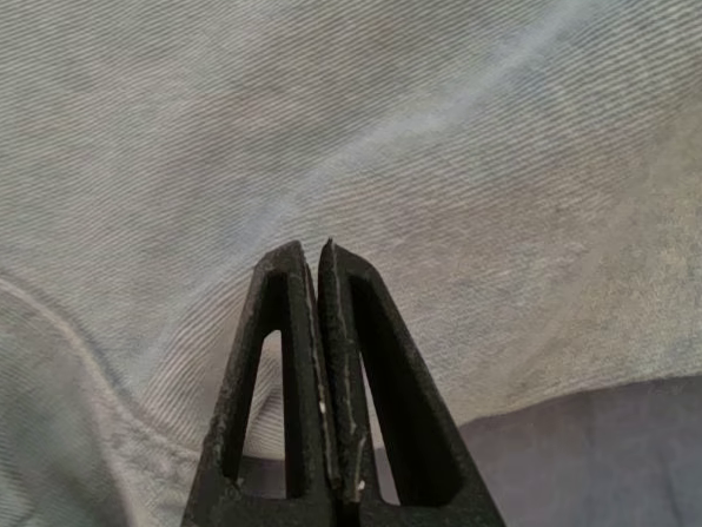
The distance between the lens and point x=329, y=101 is 18 cm.
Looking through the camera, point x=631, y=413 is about 19 cm away.
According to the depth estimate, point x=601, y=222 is 17 cm from the camera.
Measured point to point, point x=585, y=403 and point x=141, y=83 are 14 cm apart.
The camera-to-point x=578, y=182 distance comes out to 16 cm.
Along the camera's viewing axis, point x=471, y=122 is 16 cm out.
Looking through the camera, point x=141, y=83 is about 19 cm away.
